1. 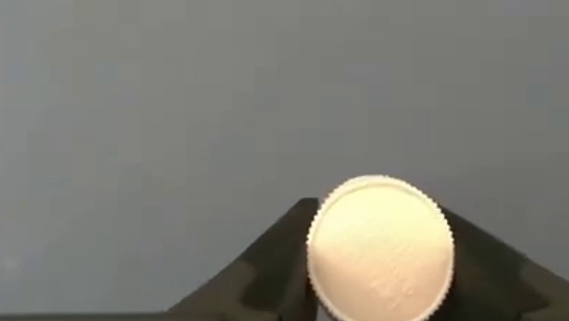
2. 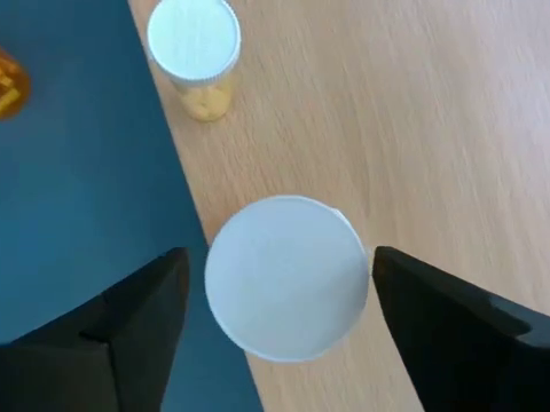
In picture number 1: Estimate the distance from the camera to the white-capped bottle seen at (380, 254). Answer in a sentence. The depth is 7.5 cm.
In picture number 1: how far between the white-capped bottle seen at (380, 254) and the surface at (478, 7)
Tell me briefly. Straight line: 11.1 cm.
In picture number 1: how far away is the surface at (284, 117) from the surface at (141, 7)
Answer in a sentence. They're about 5.7 cm apart.
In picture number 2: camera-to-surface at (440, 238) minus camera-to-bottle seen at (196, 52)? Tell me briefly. 7.0 cm farther.
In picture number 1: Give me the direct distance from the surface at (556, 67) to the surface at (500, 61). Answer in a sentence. My estimate is 2.0 cm.
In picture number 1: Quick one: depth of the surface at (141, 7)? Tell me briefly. 14.7 cm, roughly.
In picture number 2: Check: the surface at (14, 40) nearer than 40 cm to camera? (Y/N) Y
